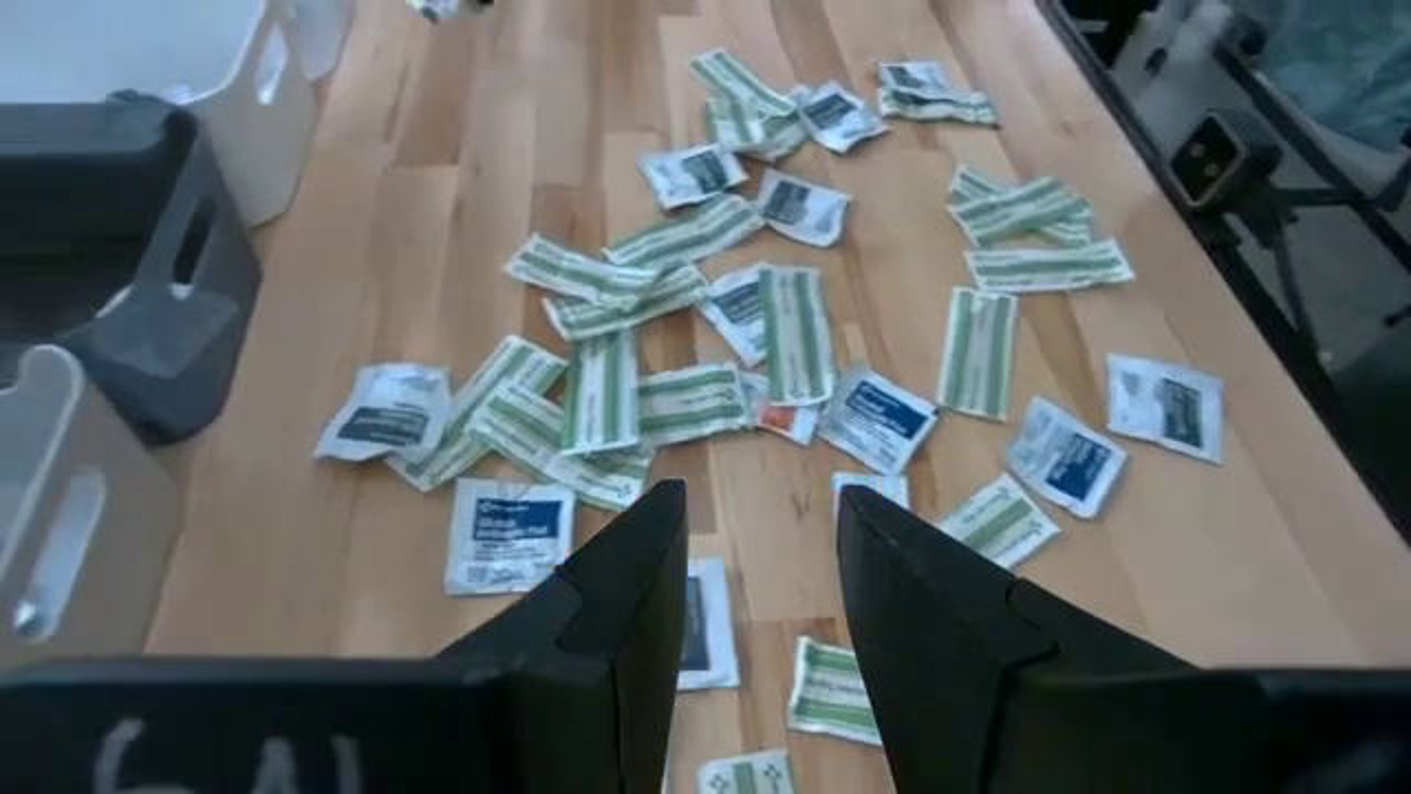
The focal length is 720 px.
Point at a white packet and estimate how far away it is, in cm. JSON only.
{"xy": [1065, 462], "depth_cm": 33.5}
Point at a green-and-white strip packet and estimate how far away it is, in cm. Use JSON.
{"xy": [830, 706], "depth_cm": 26.7}
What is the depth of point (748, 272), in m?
0.389
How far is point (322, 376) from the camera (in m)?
0.338
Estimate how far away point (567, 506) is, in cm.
30.6
